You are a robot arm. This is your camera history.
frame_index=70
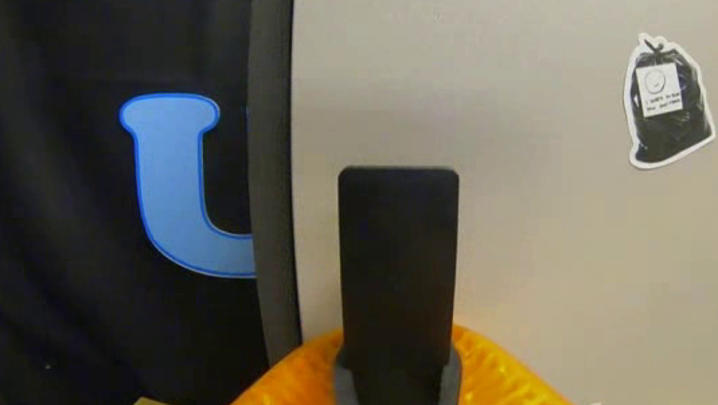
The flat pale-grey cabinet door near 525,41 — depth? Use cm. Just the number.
12.7
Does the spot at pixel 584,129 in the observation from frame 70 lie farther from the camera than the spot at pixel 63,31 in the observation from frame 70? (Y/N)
N
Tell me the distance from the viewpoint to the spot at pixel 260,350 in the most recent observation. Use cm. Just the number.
61.8
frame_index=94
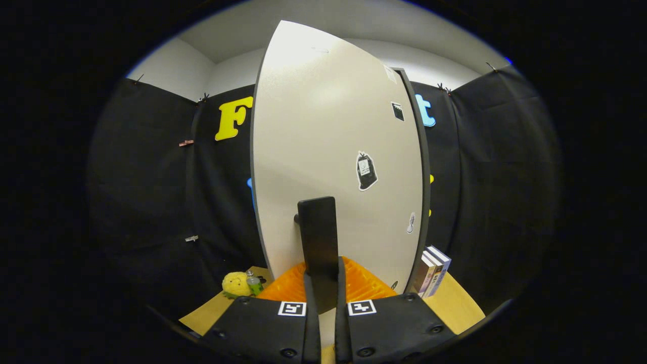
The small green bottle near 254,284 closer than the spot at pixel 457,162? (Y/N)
Y
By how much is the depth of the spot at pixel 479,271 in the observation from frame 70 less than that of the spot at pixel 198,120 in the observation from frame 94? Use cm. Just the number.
61.7
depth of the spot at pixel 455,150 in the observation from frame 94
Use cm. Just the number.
71.5
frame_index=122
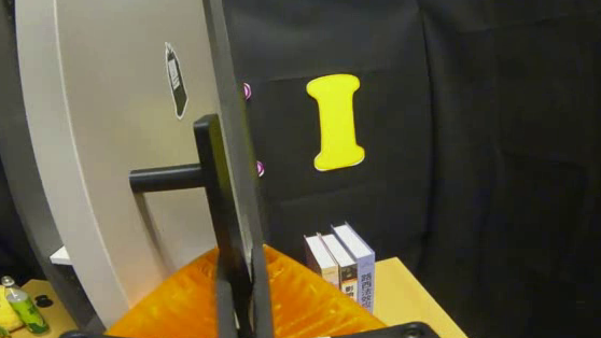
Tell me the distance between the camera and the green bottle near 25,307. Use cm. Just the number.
53.9
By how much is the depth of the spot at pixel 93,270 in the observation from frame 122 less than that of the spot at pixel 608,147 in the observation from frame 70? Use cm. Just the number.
4.1
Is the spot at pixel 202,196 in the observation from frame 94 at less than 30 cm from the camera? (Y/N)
N
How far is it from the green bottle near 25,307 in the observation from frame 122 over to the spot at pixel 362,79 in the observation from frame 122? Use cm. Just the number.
103.1
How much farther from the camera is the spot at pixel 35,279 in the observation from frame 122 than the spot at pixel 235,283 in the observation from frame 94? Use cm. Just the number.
28.4
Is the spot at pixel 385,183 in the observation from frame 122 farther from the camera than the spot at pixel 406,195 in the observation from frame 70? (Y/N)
Y
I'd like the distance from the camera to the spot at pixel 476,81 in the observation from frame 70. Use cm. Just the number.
13.2
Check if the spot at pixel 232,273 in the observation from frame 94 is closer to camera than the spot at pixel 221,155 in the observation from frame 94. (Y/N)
Y
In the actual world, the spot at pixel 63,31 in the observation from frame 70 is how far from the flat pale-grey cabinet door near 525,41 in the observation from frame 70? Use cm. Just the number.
66.5
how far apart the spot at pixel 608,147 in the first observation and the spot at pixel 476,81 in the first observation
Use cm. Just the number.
5.4
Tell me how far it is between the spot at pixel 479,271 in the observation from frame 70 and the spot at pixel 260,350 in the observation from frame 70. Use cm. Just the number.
55.6
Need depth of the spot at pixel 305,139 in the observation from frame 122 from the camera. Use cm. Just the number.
88.6
